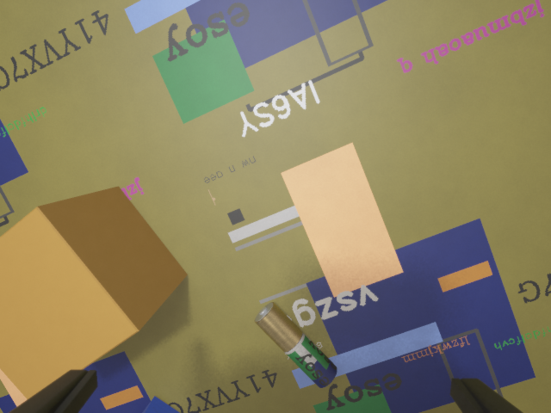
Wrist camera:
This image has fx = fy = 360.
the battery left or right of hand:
right
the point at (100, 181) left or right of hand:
left
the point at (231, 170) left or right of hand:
left
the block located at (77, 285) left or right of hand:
left
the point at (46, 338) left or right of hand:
left
